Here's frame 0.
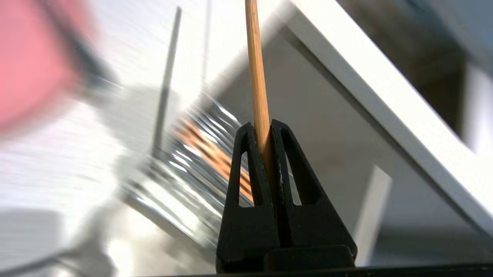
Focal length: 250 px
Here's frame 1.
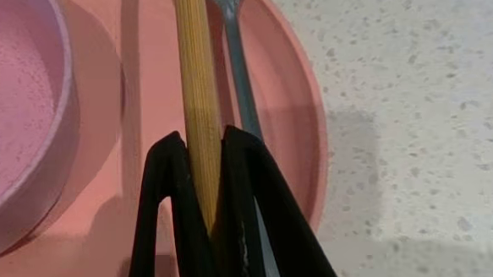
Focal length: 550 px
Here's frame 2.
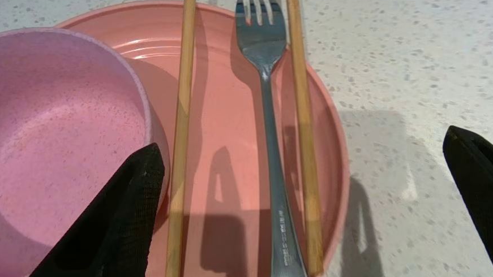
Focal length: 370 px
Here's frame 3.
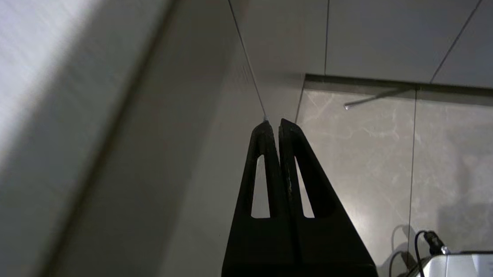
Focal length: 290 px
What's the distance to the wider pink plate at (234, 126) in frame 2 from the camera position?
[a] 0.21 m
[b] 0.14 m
[a] 0.21 m

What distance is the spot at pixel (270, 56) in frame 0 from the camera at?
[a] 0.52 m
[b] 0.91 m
[a] 0.52 m

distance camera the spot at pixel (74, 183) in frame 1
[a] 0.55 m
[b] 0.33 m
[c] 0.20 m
[c] 0.20 m

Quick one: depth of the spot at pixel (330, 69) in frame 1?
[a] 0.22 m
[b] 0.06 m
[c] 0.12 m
[a] 0.22 m

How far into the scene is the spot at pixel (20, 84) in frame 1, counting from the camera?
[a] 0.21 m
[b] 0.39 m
[a] 0.21 m

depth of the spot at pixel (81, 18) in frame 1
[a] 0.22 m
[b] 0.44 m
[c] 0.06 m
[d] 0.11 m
[a] 0.22 m

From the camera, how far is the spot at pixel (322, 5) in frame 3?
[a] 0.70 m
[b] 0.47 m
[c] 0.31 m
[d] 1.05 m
[a] 0.70 m

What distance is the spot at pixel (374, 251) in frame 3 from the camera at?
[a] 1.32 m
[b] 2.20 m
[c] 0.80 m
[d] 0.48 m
[c] 0.80 m

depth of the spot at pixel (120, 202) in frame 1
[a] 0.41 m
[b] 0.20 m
[b] 0.20 m

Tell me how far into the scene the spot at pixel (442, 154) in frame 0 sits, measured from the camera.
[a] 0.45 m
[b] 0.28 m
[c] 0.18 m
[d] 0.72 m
[a] 0.45 m

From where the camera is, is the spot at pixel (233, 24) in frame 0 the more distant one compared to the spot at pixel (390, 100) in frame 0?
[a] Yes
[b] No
[b] No

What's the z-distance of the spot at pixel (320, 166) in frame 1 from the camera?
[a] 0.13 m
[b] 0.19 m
[b] 0.19 m

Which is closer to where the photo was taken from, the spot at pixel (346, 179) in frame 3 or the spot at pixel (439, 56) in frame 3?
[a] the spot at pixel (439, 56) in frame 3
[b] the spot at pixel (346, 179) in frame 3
[a] the spot at pixel (439, 56) in frame 3

